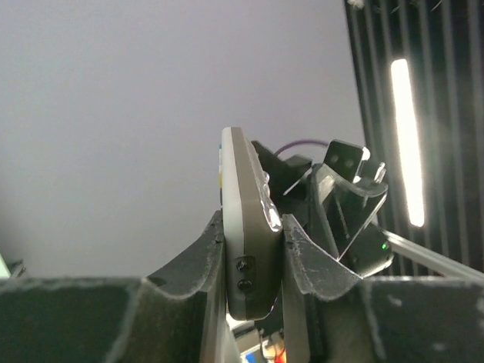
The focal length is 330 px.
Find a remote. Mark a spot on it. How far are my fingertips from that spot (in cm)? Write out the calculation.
Where the fingertips would meet: pixel (258, 221), depth ≈ 14.9 cm
Remote: pixel (245, 224), depth ≈ 11.2 cm
Forward = object depth - fingertip depth = 11.2 - 14.9 = -3.7 cm
Right of the fingertips ≈ -0.4 cm
Down from the fingertips ≈ -0.3 cm
Distance = sqrt(forward^2 + right^2 + down^2) = sqrt((-3.7)^2 + (-0.4)^2 + (-0.3)^2) = 3.7 cm
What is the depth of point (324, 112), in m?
0.925
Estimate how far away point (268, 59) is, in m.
0.839
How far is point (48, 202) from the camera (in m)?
0.696
